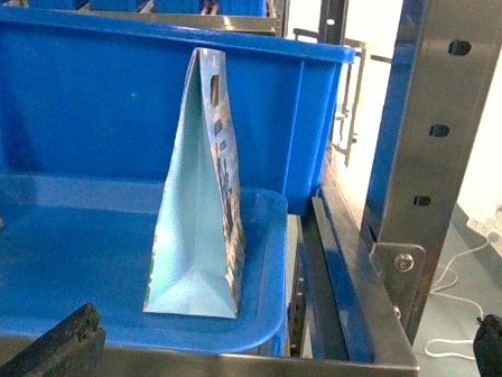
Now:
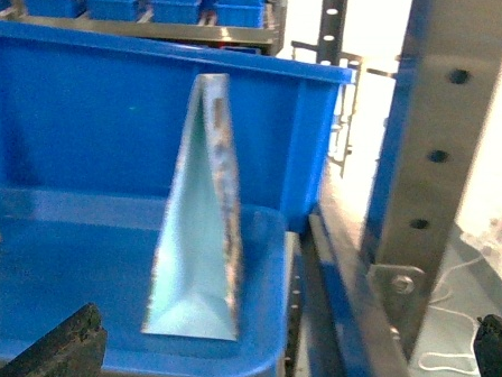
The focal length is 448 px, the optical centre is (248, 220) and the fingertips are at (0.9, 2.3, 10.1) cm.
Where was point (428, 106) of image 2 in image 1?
[428, 78]
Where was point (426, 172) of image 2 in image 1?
[426, 147]
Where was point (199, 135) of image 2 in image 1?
[196, 113]
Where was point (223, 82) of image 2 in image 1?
[219, 59]
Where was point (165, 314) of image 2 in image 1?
[165, 293]
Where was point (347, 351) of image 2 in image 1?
[349, 328]
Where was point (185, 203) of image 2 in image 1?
[183, 182]
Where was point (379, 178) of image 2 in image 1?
[380, 157]
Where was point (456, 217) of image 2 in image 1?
[457, 193]
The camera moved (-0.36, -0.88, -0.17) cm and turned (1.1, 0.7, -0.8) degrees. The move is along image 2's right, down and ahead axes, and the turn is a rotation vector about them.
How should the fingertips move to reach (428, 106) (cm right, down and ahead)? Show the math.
Match in image 1: (428, 78)
Lens distortion: small
Without the rotation = (428, 78) rotated by (-1.1, -0.7, 0.8) degrees = (423, 91)
Parallax in y = 91 - 106 = -15 px
Pixels from centre = 91 - 220 = -129 px
Depth = (focal length * move down - pixels from centre * move ahead) / parallax = (448 * (-0.88) - (-129) * (-0.17)) / (-15) = (-394.24 - 21.93) / (-15) = -416.17 / (-15) = 27.7 cm
Right of the camera = (x - centre x) * depth / focal length = (428 - 248) * 27.7 / 448 = 11.1 cm
Down from the camera = (y - centre y) * depth / focal length = (106 - 220) * 27.7 / 448 = -7.0 cm
Offset = (right, down, depth) - fingertips = (11.1, -7.0, 27.7) - (0.9, 2.3, 10.1) = (10.2, -9.3, 17.6) cm
If I closed now, would that point be between the fingertips? no
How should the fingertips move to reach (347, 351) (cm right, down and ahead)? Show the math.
Match in image 1: (349, 328)
Lens distortion: small
Without the rotation = (349, 328) rotated by (-1.1, -0.7, 0.8) degrees = (342, 338)
Parallax in y = 338 - 351 = -13 px
Pixels from centre = 338 - 220 = 118 px
Depth = (focal length * move down - pixels from centre * move ahead) / parallax = (448 * (-0.88) - 118 * (-0.17)) / (-13) = (-394.24 - (-20.06)) / (-13) = -374.18 / (-13) = 28.8 cm
Right of the camera = (x - centre x) * depth / focal length = (347 - 248) * 28.8 / 448 = 6.4 cm
Down from the camera = (y - centre y) * depth / focal length = (351 - 220) * 28.8 / 448 = 8.4 cm
Offset = (right, down, depth) - fingertips = (6.4, 8.4, 28.8) - (0.9, 2.3, 10.1) = (5.5, 6.1, 18.7) cm
If I closed now, would that point be between the fingertips? no
